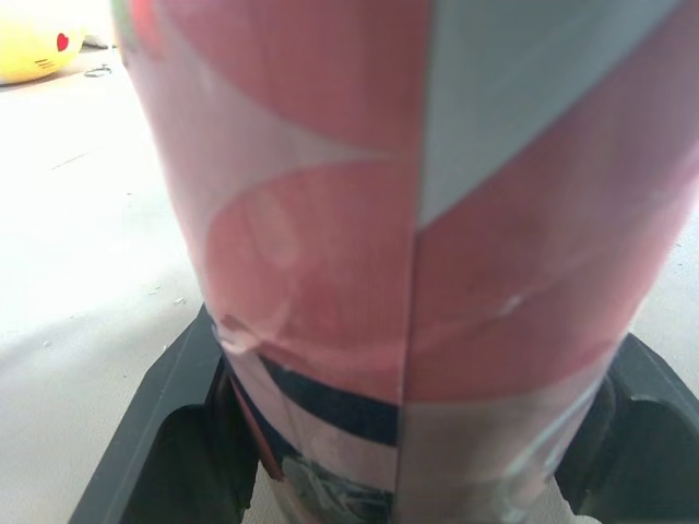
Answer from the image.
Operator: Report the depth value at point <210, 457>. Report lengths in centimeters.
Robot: 6 centimeters.
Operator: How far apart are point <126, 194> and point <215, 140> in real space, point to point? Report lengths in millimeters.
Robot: 146 millimeters.
